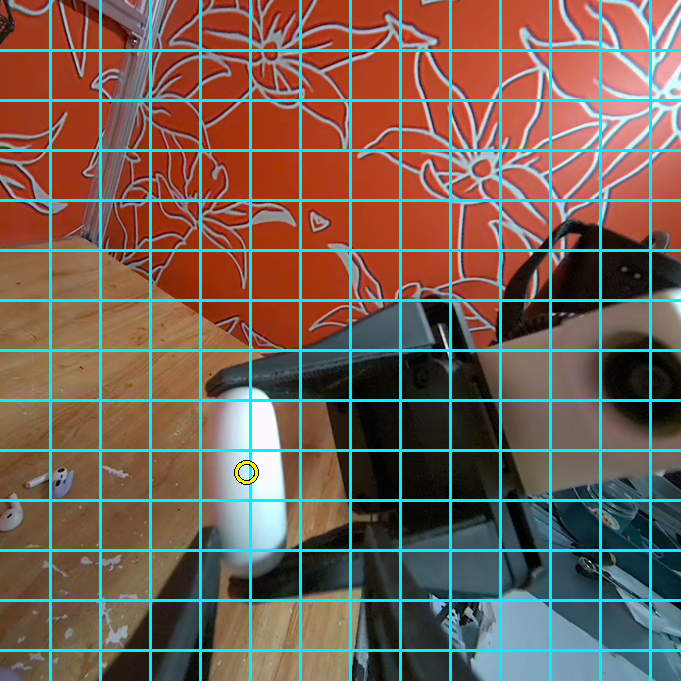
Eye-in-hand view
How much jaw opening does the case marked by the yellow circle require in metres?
0.019 m

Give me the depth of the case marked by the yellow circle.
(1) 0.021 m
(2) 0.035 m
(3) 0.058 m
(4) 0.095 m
4

